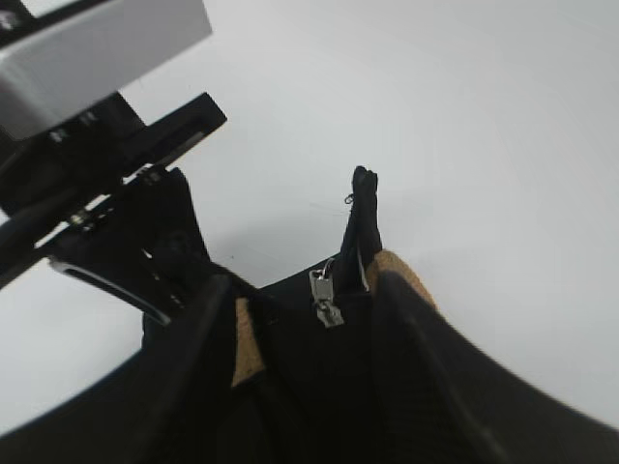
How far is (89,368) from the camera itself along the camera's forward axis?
1.144 feet

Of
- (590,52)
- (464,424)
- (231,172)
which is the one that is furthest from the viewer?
(590,52)

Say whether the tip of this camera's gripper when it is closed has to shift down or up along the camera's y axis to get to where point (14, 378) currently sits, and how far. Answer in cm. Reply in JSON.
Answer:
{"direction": "down", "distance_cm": 9.2}

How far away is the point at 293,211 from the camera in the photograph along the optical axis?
0.42 metres

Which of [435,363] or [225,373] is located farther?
[225,373]

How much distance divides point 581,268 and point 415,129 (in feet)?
0.64

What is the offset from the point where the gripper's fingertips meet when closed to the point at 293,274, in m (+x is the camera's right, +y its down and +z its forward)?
(-0.014, 0.024, 0.270)

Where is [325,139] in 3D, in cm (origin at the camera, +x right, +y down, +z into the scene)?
(1.3, -7.3, 46.0)

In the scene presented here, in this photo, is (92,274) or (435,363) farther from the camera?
(92,274)

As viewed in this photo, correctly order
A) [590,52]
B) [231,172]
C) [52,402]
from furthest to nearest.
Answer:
[590,52] > [231,172] > [52,402]

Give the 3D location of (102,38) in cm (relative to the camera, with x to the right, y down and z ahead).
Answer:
(-6.6, -5.6, 15.1)

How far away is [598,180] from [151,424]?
1.620ft

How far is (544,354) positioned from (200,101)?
31.5cm

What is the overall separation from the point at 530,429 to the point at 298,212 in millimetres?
362

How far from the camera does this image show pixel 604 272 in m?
0.41

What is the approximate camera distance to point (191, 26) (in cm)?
17.7

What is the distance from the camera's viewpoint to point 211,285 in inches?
4.31

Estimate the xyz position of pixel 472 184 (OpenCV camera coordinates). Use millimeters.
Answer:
(150, -28, 445)

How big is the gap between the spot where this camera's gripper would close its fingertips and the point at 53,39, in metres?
0.11

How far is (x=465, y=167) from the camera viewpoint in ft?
1.49

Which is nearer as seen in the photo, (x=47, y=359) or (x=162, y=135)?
(x=162, y=135)

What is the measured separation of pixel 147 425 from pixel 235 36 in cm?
51.4

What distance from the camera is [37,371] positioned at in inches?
13.61

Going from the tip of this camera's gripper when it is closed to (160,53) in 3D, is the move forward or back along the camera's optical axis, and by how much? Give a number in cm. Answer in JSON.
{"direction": "forward", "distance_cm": 4.7}

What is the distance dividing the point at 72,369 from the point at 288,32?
393 millimetres

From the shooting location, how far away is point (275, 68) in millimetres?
502

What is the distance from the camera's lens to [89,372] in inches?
13.69
